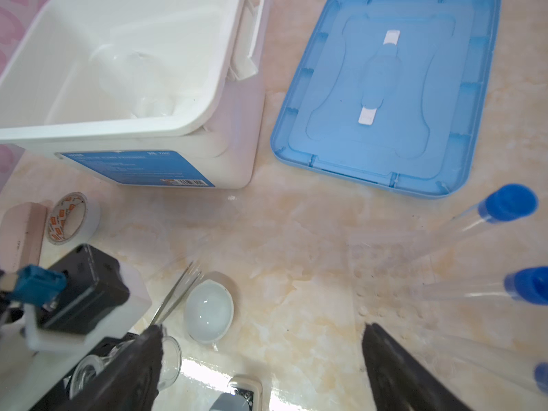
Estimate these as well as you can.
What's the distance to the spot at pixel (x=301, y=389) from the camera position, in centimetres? Approximately 24.8 centimetres.
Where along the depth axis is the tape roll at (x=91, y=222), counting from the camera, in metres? Depth: 0.371 metres.
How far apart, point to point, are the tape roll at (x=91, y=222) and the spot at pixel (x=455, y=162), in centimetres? The distance is about 53.4 centimetres.
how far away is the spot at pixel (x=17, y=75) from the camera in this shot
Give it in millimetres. Around 288 millimetres.
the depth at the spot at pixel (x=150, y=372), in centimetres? Maybe 8.1 centimetres.
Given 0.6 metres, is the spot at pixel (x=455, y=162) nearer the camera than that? yes
